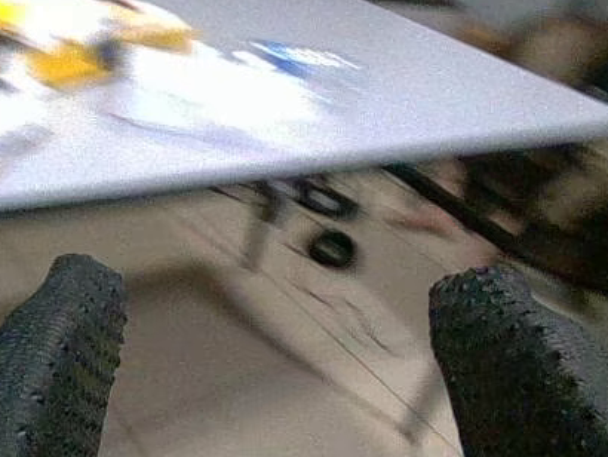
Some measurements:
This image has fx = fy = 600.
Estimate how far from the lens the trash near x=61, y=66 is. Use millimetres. 447 mm.
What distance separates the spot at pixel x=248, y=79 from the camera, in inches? 19.9 in.
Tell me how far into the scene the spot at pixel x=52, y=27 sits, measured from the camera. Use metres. 0.429 m.
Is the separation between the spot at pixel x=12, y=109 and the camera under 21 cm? No.
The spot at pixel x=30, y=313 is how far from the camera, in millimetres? 75 mm.
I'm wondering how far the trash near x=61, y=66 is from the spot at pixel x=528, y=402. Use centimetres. 45.0 cm.
